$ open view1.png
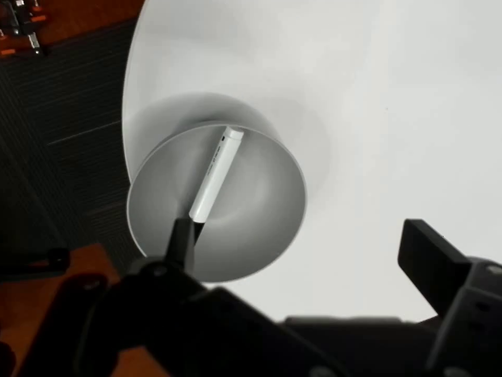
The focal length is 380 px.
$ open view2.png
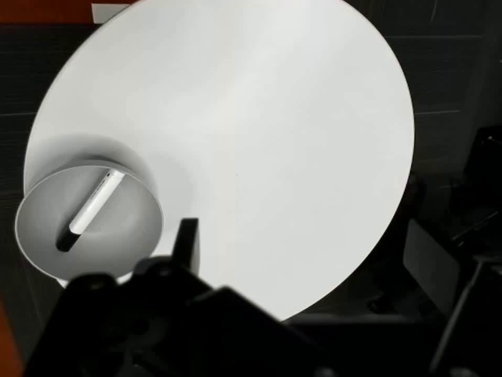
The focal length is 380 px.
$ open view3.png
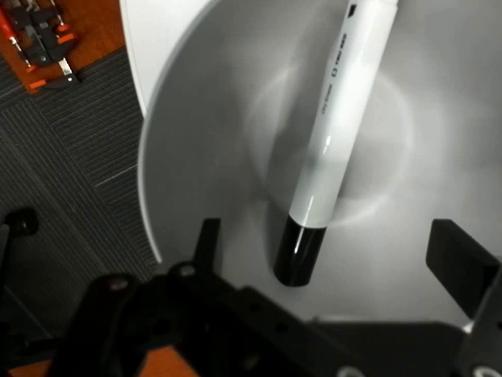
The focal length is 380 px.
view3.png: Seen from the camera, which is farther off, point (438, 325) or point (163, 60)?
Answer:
point (163, 60)
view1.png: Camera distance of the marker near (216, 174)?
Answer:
37.7 cm
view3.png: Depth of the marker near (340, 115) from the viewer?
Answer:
16.5 cm
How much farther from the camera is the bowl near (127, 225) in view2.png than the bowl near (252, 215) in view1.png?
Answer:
10.3 cm
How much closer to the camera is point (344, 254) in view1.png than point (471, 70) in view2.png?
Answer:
98.9 cm
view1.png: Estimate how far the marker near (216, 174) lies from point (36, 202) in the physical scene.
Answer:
99.6 cm
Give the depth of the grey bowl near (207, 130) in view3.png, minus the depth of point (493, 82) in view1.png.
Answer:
-27.3 cm
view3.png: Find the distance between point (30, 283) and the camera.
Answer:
103.6 cm
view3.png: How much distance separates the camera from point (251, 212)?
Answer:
20.1 cm
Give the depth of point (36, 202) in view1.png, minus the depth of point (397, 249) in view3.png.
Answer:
94.0 cm
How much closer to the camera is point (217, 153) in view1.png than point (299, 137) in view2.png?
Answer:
20.8 cm
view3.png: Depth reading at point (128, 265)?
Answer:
103.5 cm
